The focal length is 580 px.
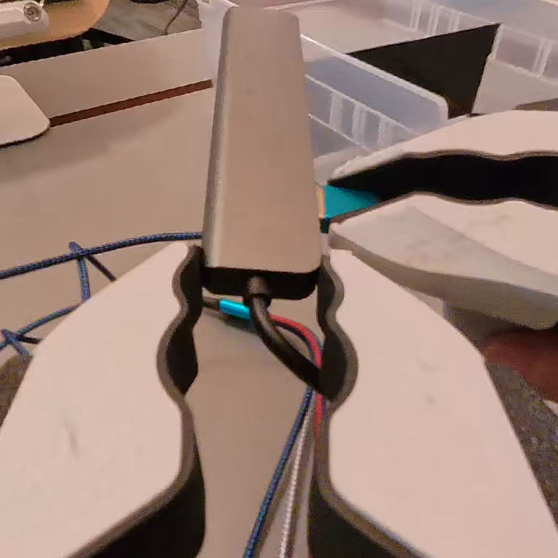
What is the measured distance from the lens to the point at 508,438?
79 millimetres

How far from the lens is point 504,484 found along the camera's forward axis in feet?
0.237

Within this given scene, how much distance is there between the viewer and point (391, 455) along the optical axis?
76 millimetres

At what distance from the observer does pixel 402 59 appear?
17.54 inches

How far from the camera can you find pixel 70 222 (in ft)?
1.260

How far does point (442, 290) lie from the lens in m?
0.138

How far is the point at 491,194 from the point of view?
0.159m

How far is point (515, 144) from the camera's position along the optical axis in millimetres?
154
